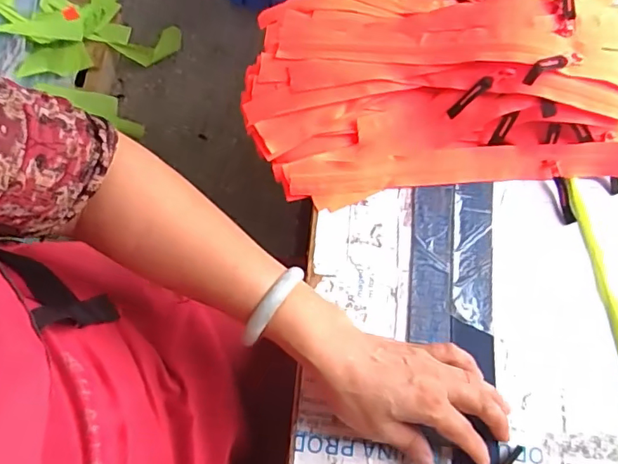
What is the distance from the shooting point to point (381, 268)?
44.9 cm

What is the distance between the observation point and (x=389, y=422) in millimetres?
363

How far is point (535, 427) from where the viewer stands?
1.346 feet

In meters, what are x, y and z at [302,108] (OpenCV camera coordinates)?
(-0.005, -0.116, 0.471)

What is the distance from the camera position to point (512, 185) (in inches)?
18.70

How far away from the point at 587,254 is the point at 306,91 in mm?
304

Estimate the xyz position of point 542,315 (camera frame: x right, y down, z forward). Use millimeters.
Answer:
(209, 74, 441)

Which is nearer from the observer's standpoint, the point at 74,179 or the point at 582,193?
the point at 74,179

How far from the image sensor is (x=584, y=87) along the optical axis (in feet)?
1.384

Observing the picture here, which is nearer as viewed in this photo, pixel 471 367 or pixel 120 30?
pixel 471 367

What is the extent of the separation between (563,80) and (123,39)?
1.163 metres

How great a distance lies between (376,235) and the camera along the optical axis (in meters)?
0.458

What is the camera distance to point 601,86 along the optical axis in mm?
422

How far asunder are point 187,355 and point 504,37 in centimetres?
38.8

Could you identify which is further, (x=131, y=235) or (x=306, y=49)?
(x=306, y=49)

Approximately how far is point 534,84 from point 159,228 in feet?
1.063

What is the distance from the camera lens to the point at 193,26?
4.571ft

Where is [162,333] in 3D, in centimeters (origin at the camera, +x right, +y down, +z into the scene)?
(-12.6, 8.8, 44.2)

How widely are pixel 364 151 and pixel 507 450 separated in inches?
11.03

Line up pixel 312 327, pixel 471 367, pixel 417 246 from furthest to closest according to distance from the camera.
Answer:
pixel 417 246 → pixel 471 367 → pixel 312 327

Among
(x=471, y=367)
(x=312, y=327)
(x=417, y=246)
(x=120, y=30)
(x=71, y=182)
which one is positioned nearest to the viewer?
(x=71, y=182)

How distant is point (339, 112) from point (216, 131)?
0.928 metres

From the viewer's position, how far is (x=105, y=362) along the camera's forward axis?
14.97 inches
